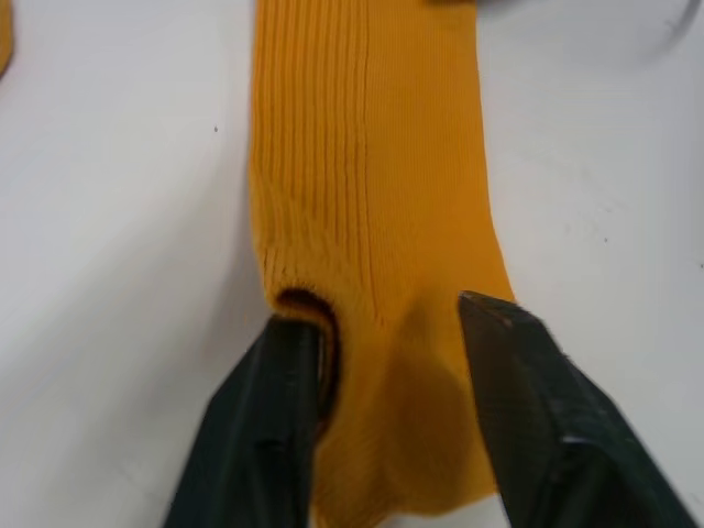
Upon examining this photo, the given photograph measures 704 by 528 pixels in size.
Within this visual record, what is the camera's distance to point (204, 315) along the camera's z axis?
109 mm

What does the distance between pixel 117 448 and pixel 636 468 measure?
0.329 feet

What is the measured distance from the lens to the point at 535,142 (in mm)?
152

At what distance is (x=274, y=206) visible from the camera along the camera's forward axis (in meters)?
0.100

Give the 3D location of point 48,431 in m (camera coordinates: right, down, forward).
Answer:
(-0.068, 0.038, 0.096)

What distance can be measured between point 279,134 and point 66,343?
0.072m

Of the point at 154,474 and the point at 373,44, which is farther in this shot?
the point at 373,44

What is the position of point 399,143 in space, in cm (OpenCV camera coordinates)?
(1.3, -3.2, 11.8)

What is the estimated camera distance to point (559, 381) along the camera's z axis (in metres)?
0.065

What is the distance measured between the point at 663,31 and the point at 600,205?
10.2 centimetres

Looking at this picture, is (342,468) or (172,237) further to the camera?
(172,237)

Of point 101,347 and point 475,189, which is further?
point 475,189

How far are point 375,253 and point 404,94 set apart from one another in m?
0.050

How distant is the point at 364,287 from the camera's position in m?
0.099

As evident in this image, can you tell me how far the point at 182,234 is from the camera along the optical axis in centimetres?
11.5

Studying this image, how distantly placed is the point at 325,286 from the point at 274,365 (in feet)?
0.063

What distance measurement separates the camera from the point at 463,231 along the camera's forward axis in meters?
0.119

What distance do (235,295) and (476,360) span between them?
61 millimetres

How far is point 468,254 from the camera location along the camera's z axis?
0.117m

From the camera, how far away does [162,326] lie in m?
0.107

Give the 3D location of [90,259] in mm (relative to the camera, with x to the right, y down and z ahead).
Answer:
(-66, 0, 110)
